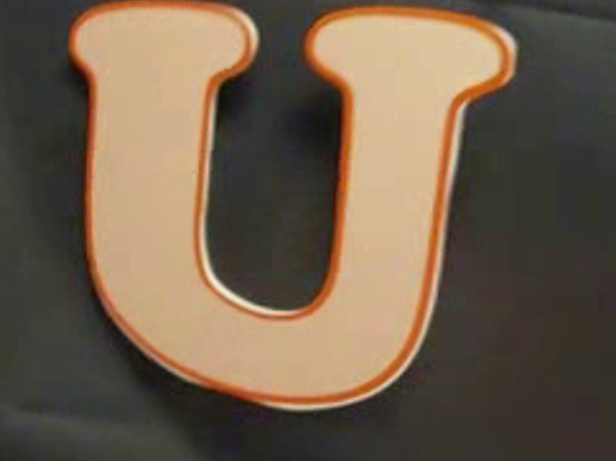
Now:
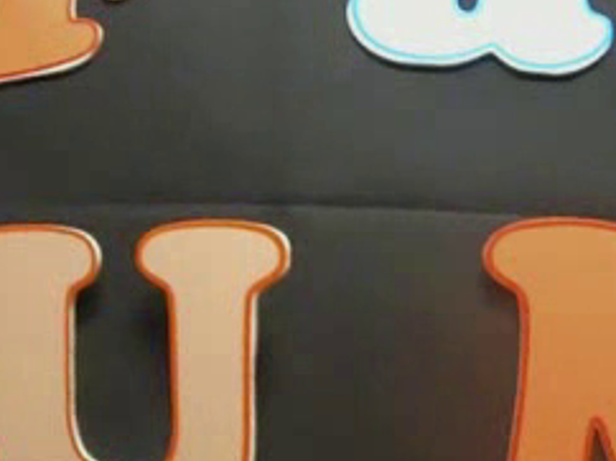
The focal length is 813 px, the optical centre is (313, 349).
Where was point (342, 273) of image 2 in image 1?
[567, 96]
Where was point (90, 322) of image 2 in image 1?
[234, 121]
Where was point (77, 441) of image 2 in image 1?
[204, 265]
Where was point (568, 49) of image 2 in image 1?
out of view
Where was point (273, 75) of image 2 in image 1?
out of view
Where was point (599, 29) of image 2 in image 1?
out of view
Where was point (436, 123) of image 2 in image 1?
out of view
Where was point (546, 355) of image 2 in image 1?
out of view
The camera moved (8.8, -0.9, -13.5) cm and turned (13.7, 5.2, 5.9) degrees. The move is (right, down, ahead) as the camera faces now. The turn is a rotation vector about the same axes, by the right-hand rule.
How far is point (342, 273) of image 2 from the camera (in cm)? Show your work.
Same point in image 1: (567, 96)
Lens distortion: too large to triangulate
Depth by eye ≈ 71.0 cm
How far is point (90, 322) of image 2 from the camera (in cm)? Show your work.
Same point in image 1: (234, 121)
Lens distortion: too large to triangulate
Depth by eye ≈ 77.6 cm
